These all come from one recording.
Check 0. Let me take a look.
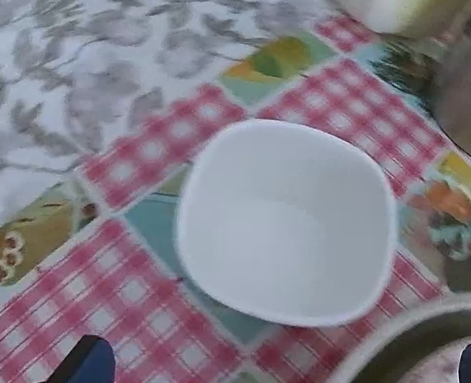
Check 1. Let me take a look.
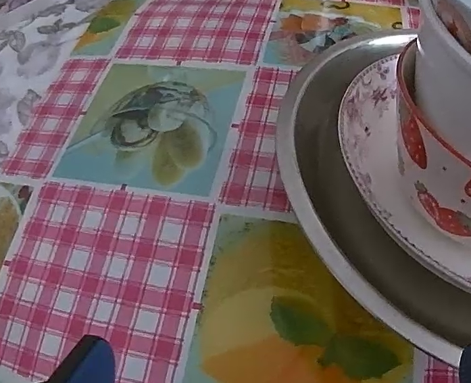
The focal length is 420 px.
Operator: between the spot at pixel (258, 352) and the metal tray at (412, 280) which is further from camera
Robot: the spot at pixel (258, 352)
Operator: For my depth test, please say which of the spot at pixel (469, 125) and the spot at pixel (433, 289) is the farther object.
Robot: the spot at pixel (433, 289)
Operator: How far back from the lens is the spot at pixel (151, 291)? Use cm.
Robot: around 22cm
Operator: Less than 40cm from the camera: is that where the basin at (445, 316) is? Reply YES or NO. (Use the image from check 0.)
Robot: YES
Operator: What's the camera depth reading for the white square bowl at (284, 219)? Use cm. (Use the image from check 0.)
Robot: around 27cm
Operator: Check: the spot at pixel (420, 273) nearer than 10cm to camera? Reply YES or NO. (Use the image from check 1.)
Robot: NO
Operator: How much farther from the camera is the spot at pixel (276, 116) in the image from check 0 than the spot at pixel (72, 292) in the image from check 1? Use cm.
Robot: 10cm
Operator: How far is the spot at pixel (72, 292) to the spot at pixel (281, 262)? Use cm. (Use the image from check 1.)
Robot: around 12cm
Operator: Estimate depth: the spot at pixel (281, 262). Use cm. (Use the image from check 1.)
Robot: around 22cm
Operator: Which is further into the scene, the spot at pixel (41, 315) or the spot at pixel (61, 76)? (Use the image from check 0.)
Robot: the spot at pixel (61, 76)
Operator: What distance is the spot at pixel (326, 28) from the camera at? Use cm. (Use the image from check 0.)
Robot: around 39cm
